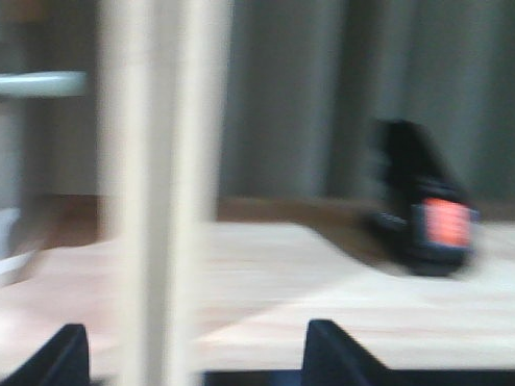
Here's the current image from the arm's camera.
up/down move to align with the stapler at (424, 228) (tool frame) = Down: 2.2in.
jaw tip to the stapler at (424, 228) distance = 10.8in.
